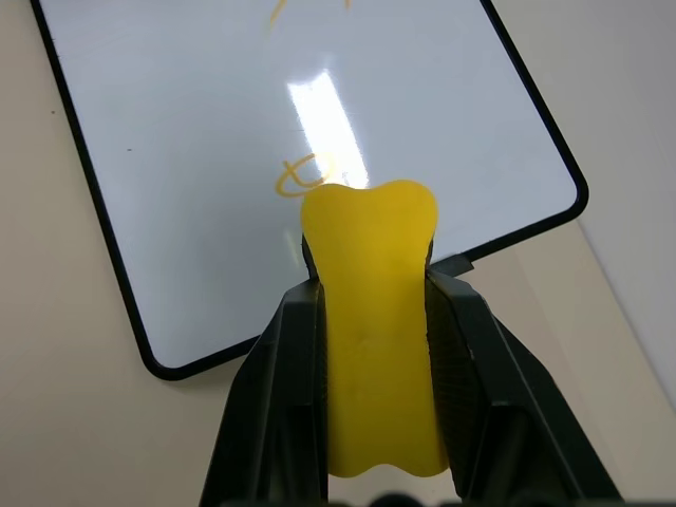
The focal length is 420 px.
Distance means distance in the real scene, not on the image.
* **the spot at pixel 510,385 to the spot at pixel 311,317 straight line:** 0.034 metres
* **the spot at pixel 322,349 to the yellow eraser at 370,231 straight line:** 0.032 metres
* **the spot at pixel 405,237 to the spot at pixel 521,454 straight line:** 0.050 metres
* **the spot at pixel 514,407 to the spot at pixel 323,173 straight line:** 0.120 metres
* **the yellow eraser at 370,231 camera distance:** 0.096 metres
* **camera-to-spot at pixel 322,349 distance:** 0.075 metres
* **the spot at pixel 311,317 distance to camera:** 0.074 metres
